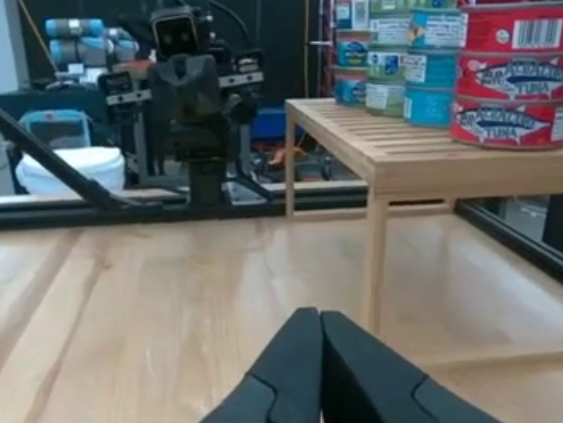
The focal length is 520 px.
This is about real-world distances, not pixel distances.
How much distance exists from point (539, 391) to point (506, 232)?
0.32m

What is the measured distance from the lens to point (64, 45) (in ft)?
10.51

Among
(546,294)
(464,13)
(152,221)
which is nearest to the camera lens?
(464,13)

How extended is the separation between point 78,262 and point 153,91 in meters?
0.22

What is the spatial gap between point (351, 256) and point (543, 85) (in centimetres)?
31.6

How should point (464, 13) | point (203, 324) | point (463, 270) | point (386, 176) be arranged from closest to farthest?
1. point (386, 176)
2. point (464, 13)
3. point (203, 324)
4. point (463, 270)

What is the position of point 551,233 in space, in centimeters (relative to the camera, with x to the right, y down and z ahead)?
(109.9, 9.3, 211.4)

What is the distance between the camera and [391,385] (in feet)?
0.23

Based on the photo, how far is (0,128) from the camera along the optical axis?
688mm

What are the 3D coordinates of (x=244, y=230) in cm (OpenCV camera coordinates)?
(-5.1, 2.7, 71.1)

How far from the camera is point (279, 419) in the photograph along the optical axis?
6.1 cm

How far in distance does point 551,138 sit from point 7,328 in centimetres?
47.4

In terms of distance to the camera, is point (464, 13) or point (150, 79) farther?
point (150, 79)

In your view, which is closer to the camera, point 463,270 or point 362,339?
point 362,339

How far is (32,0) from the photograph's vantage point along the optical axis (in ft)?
12.56

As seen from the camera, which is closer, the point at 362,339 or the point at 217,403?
the point at 362,339

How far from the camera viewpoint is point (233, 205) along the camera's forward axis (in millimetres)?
758

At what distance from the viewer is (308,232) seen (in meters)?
0.70

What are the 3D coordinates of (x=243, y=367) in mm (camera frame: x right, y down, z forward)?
(-30, 124, 402)

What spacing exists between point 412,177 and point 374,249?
0.06 meters

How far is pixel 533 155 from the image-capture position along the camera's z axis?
0.35 meters

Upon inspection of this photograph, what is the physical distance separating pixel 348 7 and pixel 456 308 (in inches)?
13.63

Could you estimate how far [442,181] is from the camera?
0.35m
